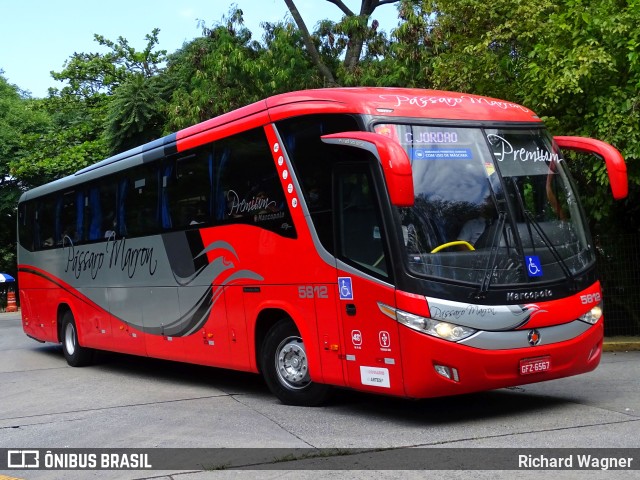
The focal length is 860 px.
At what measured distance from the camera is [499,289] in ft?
26.1

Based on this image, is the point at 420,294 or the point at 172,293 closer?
the point at 420,294

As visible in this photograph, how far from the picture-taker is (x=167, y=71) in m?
31.6

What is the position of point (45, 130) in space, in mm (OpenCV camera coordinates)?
(-13232, -5279, 41656)

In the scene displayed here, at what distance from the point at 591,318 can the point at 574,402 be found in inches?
43.5

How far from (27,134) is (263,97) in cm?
2315

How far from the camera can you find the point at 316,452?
7.23m

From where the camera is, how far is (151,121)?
28641 millimetres

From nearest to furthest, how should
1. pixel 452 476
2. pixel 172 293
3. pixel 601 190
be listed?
pixel 452 476, pixel 172 293, pixel 601 190

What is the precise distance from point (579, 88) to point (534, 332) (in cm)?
603

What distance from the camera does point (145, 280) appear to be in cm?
1274

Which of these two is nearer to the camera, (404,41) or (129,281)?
(129,281)

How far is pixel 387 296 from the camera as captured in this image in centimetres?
802

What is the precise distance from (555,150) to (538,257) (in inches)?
57.3

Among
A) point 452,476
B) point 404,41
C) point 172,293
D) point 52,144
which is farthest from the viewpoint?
point 52,144

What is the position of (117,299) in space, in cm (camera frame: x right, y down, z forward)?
(-321, 94, 1372)

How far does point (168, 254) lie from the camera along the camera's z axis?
39.5 ft

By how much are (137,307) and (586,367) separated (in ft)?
23.0

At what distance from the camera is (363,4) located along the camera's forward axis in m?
26.9

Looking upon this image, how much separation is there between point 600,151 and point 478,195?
1806mm

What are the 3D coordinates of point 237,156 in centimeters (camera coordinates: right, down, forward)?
(-99, -100, 1036)

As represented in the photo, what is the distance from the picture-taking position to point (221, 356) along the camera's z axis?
426 inches

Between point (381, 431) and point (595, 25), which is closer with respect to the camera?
point (381, 431)
